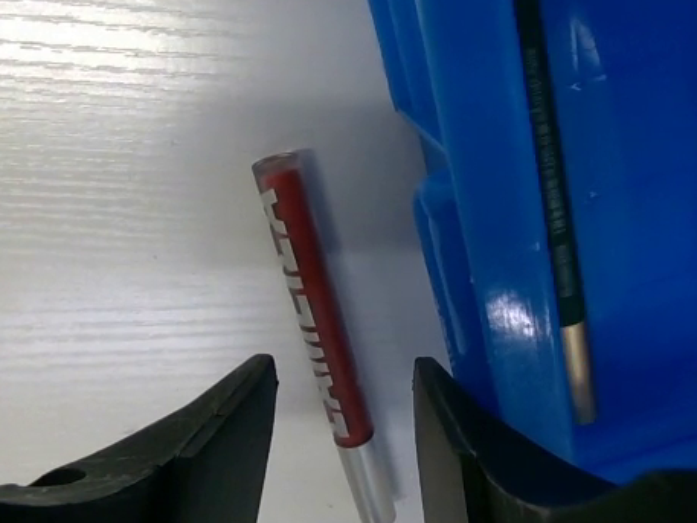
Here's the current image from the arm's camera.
Prompt: Give me the depth of the point at <156, 291>. A rough figure will do. Don't use digits.
Response: Seventeen centimetres.

Prompt: Now determine: the point at <90, 336> or the point at <66, 64>, which is farther from the camera?
Response: The point at <90, 336>.

Prompt: From the camera, how far is the point at <407, 319>? A rough figure will do. Don't use digits.
Response: Nineteen centimetres.

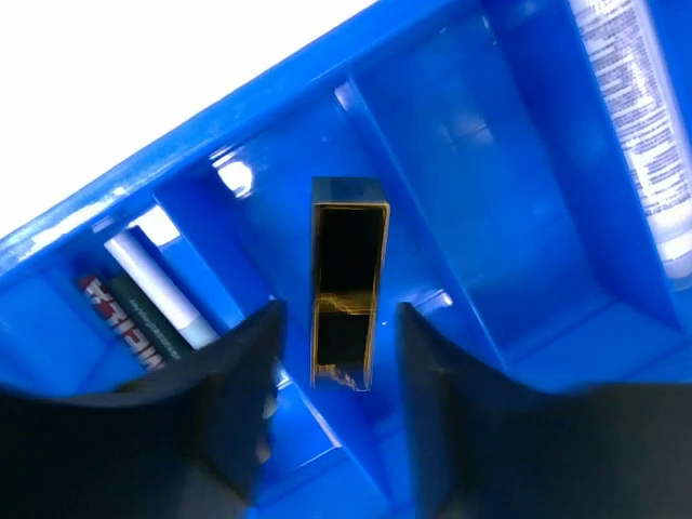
Prompt: Give me the depth of the point at <624, 330>. A rough figure will do. Don't use digits.
Response: Twenty-two centimetres.

Prompt: Now determine: the point at <623, 50> or the point at <109, 289>, which is farther from the camera?
Response: The point at <109, 289>.

Prompt: From the camera, how far is the point at <35, 198>? A rough figure will do. Don't use digits.
Response: Twenty centimetres.

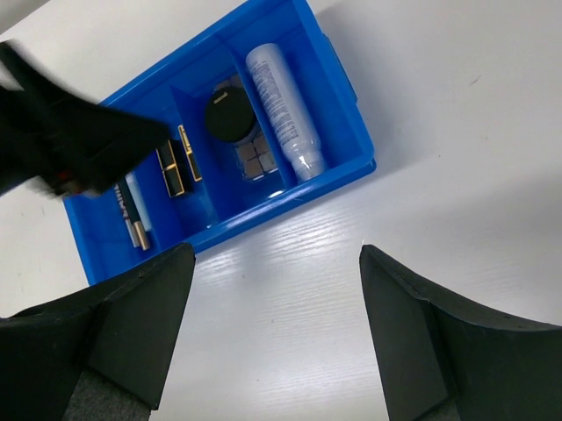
Prompt: Give me the depth of the point at <327, 165>. A rough figure will do. Don't use digits.
Response: Thirty-six centimetres.

Prompt: Now determine: the point at <382, 290> or the point at <182, 117>, which is farther from the camera?
Response: The point at <182, 117>.

Prompt: From the camera, how far is the point at <241, 107>? A rough figure will do. Don't use digits.
Response: Thirty-eight centimetres.

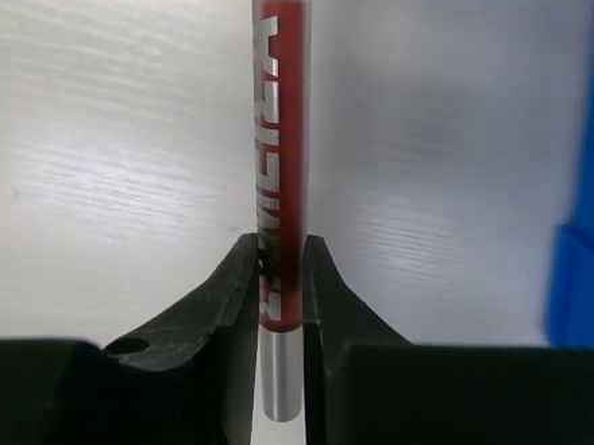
Prompt: Give me the depth of the point at <122, 372>. A rough figure will do. Don't use digits.
Response: Four centimetres.

Prompt: From the camera, how far is the point at <105, 294>? A rough figure will do. Don't use digits.
Response: Twenty centimetres.

